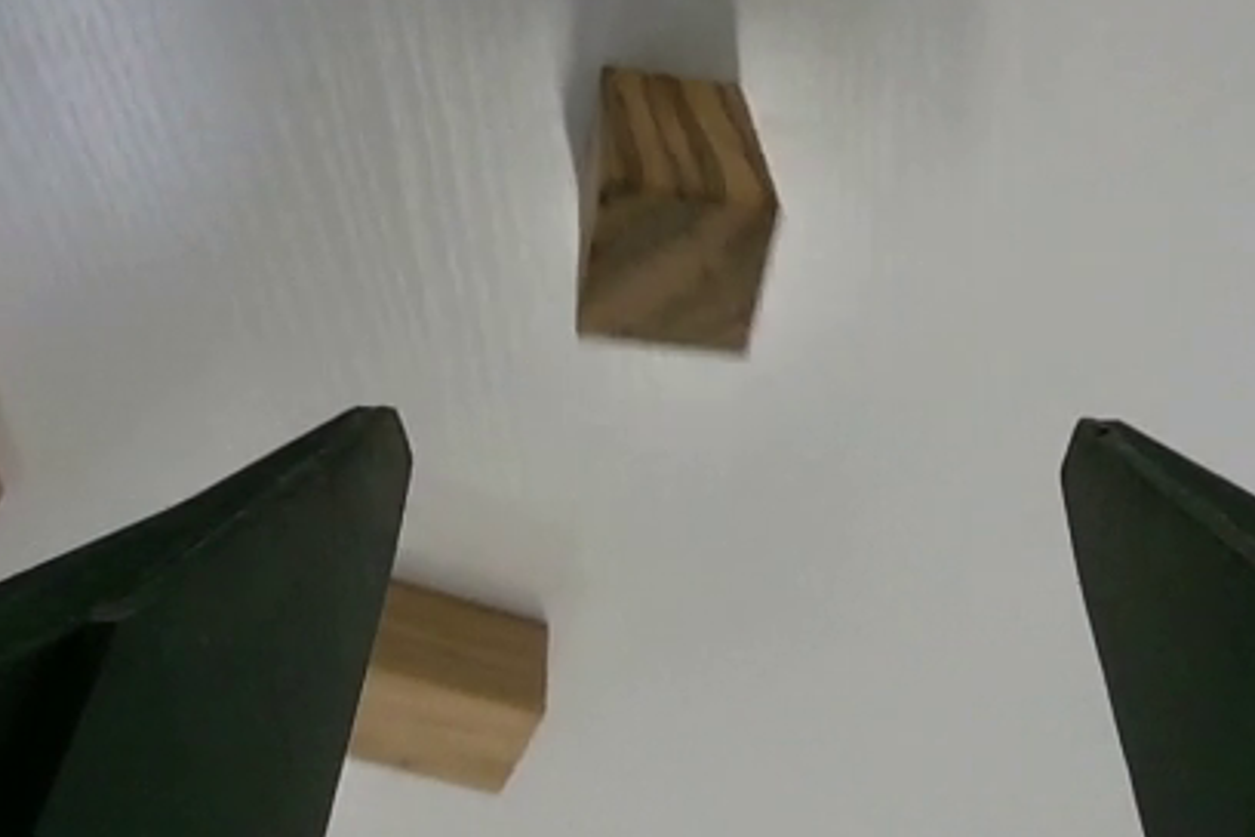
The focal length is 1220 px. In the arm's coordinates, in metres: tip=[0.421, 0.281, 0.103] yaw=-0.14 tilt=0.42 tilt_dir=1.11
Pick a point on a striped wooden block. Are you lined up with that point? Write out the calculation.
Striped wooden block: pixel (681, 207)
Where the gripper would land: (680, 251)
Error right in the picture ~ 0.001 m
Error up in the picture ~ 0.008 m
Picture right, in the arm's axes = (cos(yaw), sin(yaw)) = (cos(-0.14), sin(-0.14)) = (0.990, -0.140)
Picture up, in the arm's axes = (-sin(yaw), cos(yaw)) = (0.140, 0.990)
Move = error right * picture right + error up * picture up = 0.001 * (0.990, -0.140) + 0.008 * (0.140, 0.990) = (0.002, 0.008) m
New position = tip + move = (0.421, 0.281) + (0.002, 0.008) = (0.423, 0.289) m
Length of the move = sqrt(0.002**2 + 0.008**2) = 0.008 m
Lined up (within 0.02 m)? 0.008 < 0.02, so yes
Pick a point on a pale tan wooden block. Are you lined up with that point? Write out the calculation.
Pale tan wooden block: pixel (456, 690)
Where the gripper would land: (680, 251)
Error right in the picture ~ -0.051 m
Error up in the picture ~ -0.124 m
Picture right, in the arm's axes = (cos(yaw), sin(yaw)) = (cos(-0.14), sin(-0.14)) = (0.990, -0.140)
Picture up, in the arm's axes = (-sin(yaw), cos(yaw)) = (0.140, 0.990)
Move = error right * picture right + error up * picture up = -0.051 * (0.990, -0.140) + (-0.124) * (0.140, 0.990) = (-0.068, -0.116) m
New position = tip + move = (0.421, 0.281) + (-0.068, -0.116) = (0.353, 0.165) m
Length of the move = sqrt((-0.068)**2 + (-0.116)**2) = 0.134 m
Lined up (within 0.02 m)? 0.134 >= 0.02, so no
